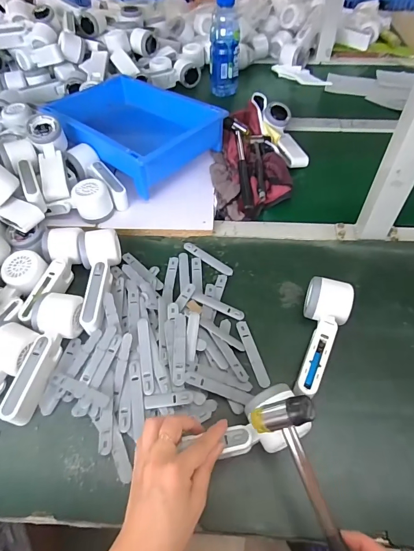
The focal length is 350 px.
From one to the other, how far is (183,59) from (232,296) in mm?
733

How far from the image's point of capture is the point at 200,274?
55.3 centimetres

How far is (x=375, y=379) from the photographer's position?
0.435m

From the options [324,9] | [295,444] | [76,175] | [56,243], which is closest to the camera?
[295,444]

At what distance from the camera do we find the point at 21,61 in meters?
0.933

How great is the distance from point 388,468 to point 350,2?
156.4 centimetres

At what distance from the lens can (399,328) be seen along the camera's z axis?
0.485m

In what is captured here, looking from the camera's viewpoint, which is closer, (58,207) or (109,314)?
(109,314)

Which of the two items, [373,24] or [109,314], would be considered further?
[373,24]

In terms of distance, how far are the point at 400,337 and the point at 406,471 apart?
0.169 metres

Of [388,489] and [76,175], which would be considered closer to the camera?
[388,489]

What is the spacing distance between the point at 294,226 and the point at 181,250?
199 millimetres

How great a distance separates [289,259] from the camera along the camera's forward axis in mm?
564

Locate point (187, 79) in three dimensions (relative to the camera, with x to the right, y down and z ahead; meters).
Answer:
(-0.051, -0.516, 0.929)

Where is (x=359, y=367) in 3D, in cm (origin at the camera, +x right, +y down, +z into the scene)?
(19.0, 11.4, 43.9)

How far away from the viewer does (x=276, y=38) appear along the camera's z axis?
99.5 cm

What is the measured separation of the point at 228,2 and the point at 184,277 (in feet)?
2.135

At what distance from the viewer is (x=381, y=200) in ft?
1.698

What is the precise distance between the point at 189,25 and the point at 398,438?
1.110 metres

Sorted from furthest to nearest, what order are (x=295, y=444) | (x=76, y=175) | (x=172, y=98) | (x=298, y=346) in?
1. (x=172, y=98)
2. (x=76, y=175)
3. (x=298, y=346)
4. (x=295, y=444)

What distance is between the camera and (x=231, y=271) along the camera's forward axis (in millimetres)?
555

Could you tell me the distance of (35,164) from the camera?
0.600 meters

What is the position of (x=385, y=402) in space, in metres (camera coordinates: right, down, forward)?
(0.212, 0.151, 0.420)
